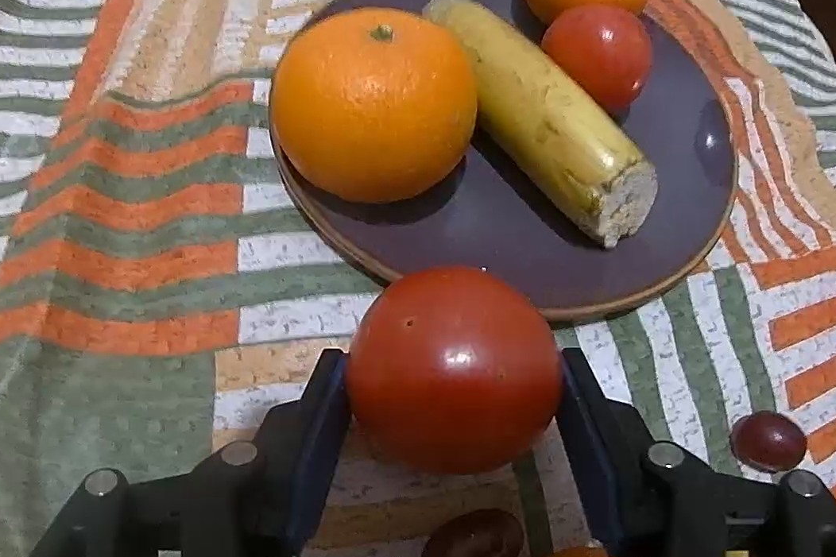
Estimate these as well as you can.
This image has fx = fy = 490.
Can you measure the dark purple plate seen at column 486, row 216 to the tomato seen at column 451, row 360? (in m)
0.09

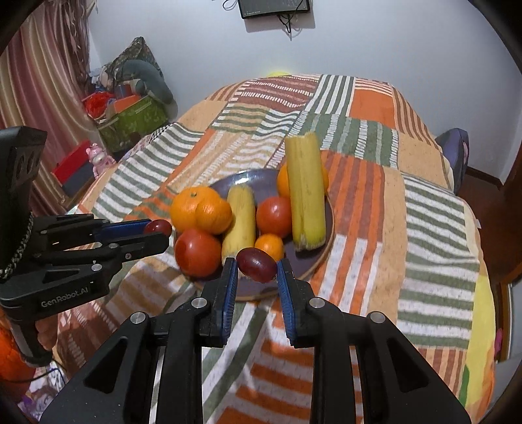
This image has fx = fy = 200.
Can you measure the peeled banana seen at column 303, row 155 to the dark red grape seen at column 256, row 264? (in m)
0.11

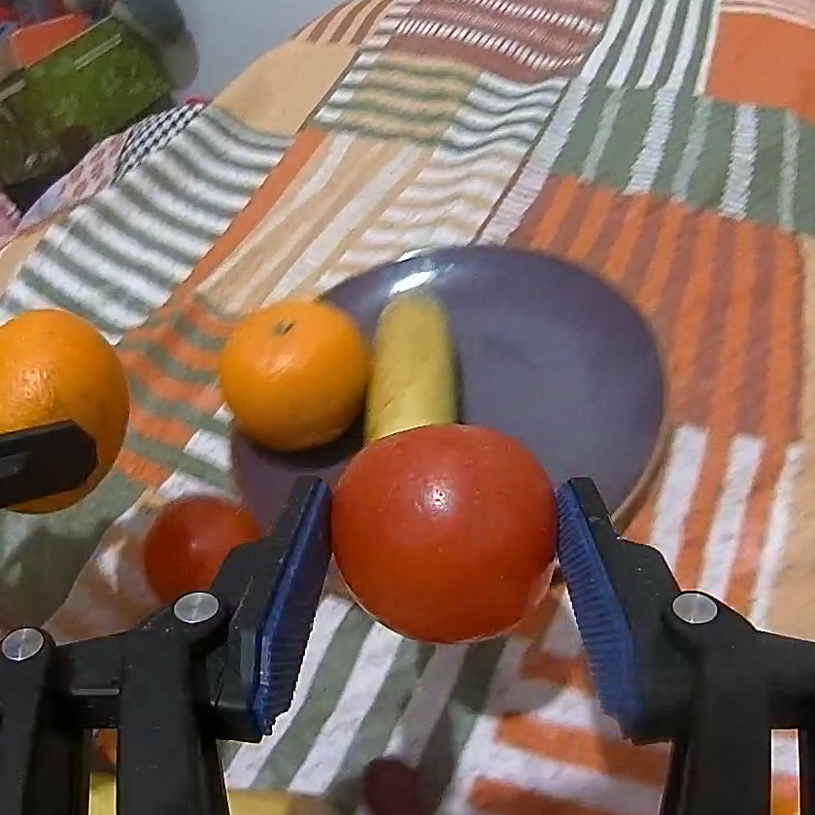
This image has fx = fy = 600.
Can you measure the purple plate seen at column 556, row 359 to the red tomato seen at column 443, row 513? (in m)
0.17

